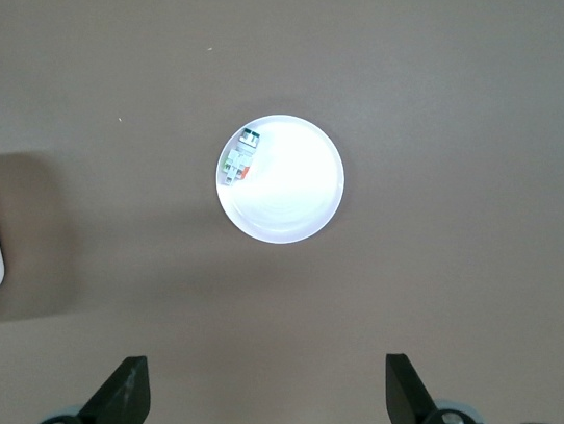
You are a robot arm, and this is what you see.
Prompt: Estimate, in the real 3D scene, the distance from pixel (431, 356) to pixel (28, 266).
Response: Best guess: 645 mm.

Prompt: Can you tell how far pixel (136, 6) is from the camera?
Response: 574 mm from the camera.

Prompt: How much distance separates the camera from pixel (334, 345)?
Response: Depth: 624 mm.

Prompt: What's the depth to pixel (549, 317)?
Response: Depth: 600 mm.

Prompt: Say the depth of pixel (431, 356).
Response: It's 618 mm away.

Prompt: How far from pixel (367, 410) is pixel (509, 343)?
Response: roughly 246 mm

